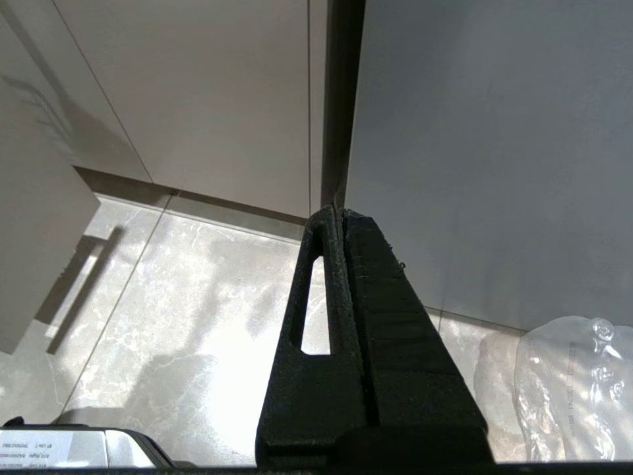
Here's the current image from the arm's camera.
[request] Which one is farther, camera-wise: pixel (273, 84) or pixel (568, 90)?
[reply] pixel (273, 84)
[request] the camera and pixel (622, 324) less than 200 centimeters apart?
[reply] yes
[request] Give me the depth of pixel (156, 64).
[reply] around 55.1 centimeters
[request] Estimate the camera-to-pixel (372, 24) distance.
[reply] around 33.5 centimeters
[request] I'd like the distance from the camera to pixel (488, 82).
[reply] around 35.0 centimeters
